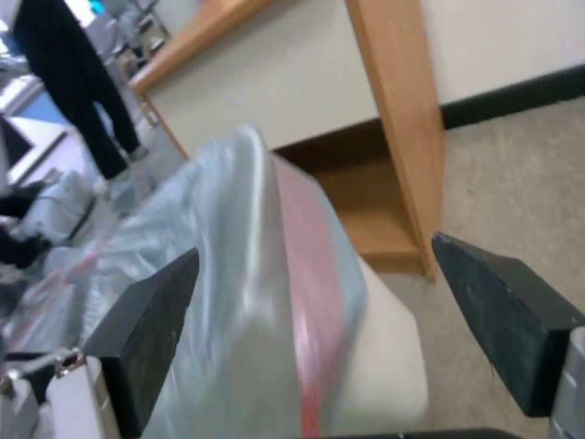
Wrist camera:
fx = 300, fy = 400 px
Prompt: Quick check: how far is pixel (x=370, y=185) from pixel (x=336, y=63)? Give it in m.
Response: 0.310 metres

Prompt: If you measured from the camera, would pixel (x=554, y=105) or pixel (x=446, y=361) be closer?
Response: pixel (x=446, y=361)

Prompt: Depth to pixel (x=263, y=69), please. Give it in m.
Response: 0.392 metres

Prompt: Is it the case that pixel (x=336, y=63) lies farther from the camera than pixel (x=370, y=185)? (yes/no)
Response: no

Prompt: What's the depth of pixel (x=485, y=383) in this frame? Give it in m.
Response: 0.422 metres

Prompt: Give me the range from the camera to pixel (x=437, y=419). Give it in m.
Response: 0.428 metres

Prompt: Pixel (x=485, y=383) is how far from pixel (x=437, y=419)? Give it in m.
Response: 0.079 metres

